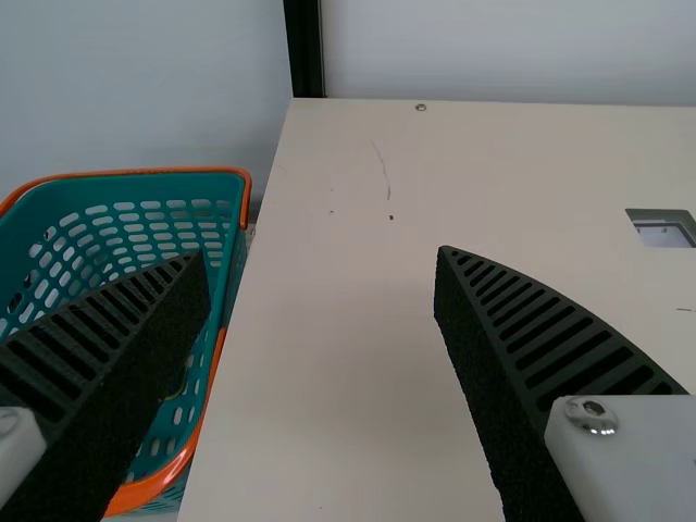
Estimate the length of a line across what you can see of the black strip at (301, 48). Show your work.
Actual size ≈ 3.9 cm
Edges: (288, 50), (321, 47)
Size in the image = √((321 - 288)² + (50 - 47)²) = 33 px
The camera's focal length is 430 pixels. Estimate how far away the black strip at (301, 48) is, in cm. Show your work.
Depth = focal length × actual size / size in the image = 430 × 3.9 / 33 = 50.8 cm
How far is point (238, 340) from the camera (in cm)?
32.2
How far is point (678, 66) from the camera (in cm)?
56.1
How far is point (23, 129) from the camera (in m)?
0.661
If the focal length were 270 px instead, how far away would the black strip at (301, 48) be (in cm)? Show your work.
Depth = focal length × actual size / size in the image = 270 × 3.9 / 33 = 31.9 cm
